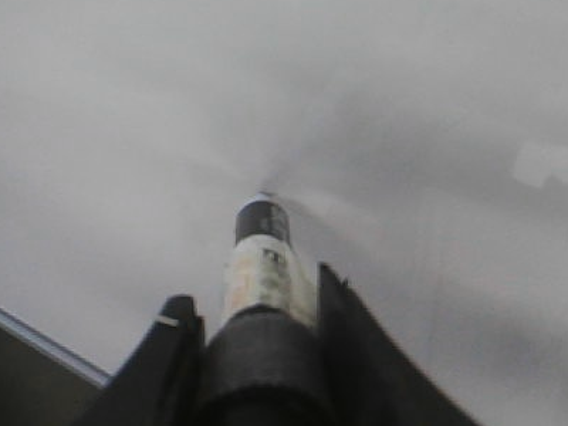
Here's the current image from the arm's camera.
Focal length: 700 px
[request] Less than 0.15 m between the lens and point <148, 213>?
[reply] no
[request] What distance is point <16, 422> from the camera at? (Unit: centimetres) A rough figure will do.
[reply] 111 cm
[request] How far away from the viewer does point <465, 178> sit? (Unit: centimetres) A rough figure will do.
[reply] 18 cm
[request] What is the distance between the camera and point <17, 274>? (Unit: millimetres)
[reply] 361 mm
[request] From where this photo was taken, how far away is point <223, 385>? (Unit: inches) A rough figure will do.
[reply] 3 in
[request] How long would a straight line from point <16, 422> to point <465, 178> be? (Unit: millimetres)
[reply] 1092 mm
